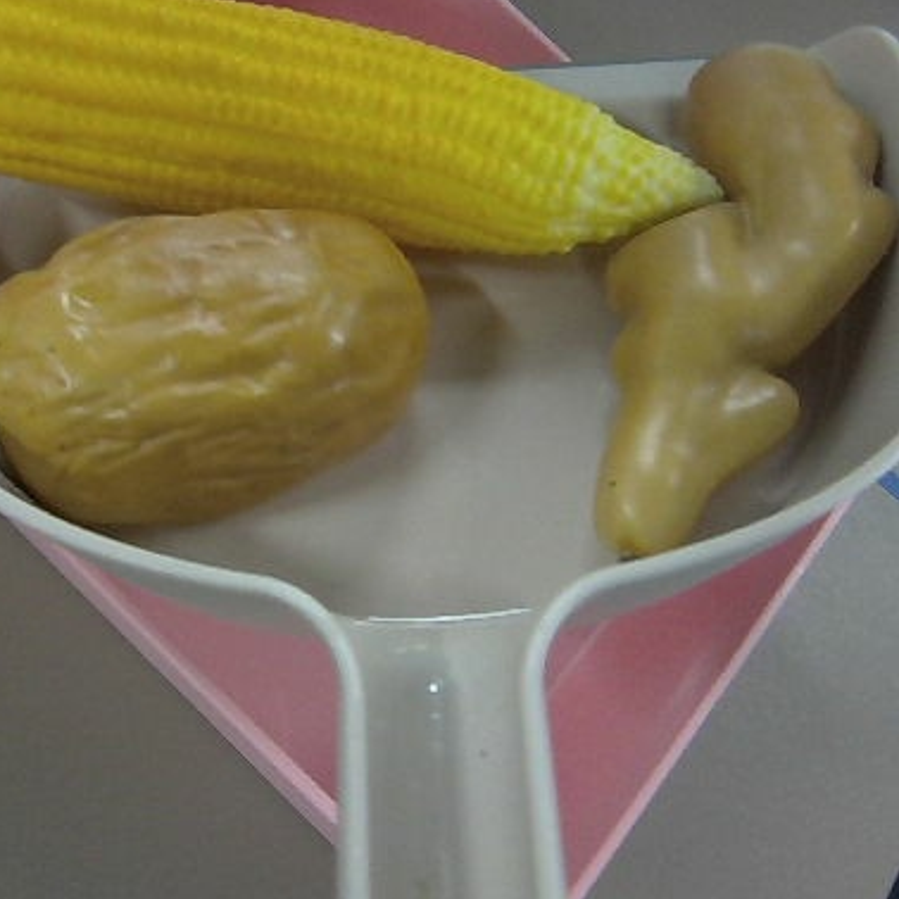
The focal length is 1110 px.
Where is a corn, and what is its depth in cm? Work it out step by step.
Pixel: (165, 96)
Endpoints: (237, 205), (277, 7)
Size in the image = √((277 - 237)² + (205 - 7)²) = 202 px
Real size ≈ 3.6 cm
Depth = focal length × real size / size in the image = 1110 × 3.6 / 202 = 19.8 cm
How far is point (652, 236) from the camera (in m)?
0.21
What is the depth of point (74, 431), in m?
0.18
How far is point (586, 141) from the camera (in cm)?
20.2
